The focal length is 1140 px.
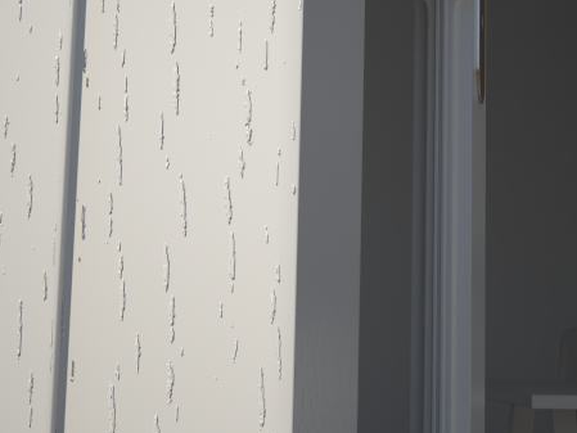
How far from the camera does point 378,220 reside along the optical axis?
18.0ft

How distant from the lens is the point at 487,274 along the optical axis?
551 cm

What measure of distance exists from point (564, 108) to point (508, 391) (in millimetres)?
3669

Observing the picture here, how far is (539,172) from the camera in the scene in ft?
18.3

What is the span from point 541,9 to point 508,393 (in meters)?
3.84

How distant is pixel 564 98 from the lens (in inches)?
222

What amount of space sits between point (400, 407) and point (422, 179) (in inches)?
189

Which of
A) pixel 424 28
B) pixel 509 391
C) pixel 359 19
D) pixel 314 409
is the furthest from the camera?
pixel 509 391

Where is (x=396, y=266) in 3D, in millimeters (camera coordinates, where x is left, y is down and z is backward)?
(-521, 241, -5478)

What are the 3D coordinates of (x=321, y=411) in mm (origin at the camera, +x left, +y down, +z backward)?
(-9, 54, -316)

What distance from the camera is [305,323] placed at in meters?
0.30

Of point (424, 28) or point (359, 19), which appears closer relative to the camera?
point (359, 19)

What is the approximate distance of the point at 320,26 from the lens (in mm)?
315

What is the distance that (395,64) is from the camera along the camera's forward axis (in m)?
5.58

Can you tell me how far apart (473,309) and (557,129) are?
5.07 metres

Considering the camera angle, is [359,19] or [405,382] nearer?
[359,19]

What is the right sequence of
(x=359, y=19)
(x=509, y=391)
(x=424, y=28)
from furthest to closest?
(x=509, y=391) > (x=424, y=28) > (x=359, y=19)

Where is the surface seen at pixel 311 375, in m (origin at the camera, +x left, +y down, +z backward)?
(-0.01, 0.04, -0.30)

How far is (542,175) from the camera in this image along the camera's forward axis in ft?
18.3

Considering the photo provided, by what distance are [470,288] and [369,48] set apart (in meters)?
4.95

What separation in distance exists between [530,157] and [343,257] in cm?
539

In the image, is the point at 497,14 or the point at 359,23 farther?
the point at 497,14

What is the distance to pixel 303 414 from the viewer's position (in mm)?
297
